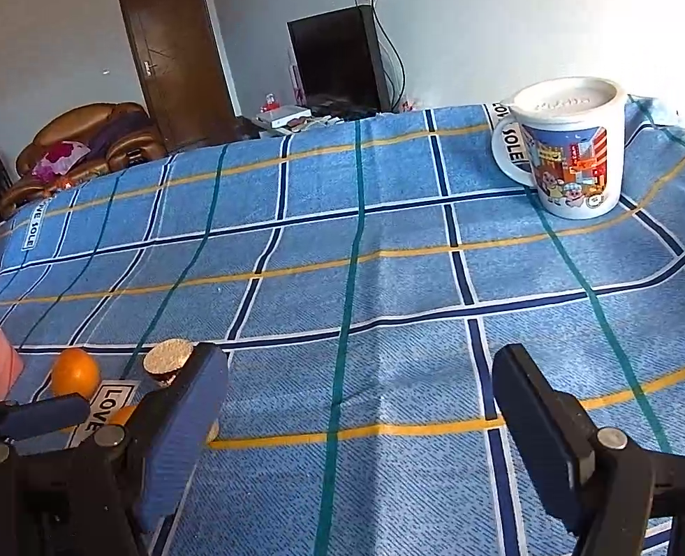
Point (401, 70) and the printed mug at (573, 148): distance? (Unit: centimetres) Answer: 153.1cm
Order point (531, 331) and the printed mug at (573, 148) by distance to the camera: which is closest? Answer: point (531, 331)
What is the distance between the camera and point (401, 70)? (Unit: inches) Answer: 62.9in
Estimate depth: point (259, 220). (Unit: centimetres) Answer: 40.7cm
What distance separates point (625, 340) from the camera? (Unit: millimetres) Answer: 200mm
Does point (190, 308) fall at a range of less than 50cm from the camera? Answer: yes
